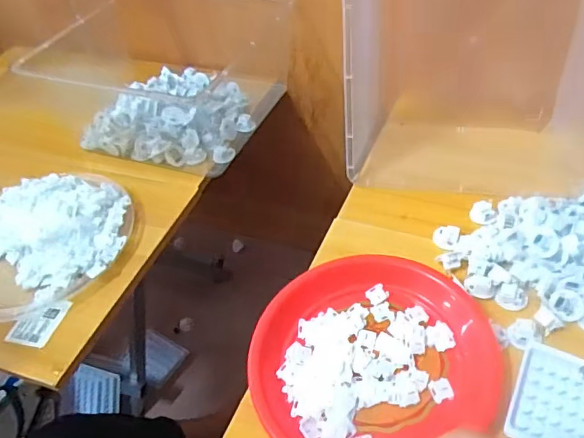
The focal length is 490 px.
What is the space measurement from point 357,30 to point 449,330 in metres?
0.352

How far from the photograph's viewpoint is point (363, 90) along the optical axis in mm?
637

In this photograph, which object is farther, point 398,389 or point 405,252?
point 405,252

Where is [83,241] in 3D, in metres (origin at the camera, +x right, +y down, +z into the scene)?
(-0.247, 0.027, 0.610)

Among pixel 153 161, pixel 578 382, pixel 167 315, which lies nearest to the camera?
pixel 578 382

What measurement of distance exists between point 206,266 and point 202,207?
139 mm

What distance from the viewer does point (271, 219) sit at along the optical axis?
119.4cm

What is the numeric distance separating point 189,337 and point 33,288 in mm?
562

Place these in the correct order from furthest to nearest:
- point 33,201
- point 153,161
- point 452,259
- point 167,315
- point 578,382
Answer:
point 167,315
point 153,161
point 33,201
point 452,259
point 578,382

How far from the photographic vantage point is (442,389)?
1.461ft

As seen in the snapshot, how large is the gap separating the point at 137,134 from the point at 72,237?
0.200 meters

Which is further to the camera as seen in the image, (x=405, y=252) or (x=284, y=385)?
(x=405, y=252)

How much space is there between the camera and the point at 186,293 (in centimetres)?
111.6

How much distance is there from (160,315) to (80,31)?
0.575m

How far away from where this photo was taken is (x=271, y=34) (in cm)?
79.7

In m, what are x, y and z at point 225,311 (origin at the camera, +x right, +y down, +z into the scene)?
(-0.154, 0.220, 1.178)

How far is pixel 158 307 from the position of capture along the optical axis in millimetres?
1078

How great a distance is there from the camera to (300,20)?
767 mm

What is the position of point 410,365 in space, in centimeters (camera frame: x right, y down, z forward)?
(11.6, 14.2, 46.3)

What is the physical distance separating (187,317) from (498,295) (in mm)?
781

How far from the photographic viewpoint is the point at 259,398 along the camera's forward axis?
0.454 metres

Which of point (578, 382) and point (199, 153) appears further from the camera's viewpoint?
point (199, 153)

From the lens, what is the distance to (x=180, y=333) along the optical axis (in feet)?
3.667
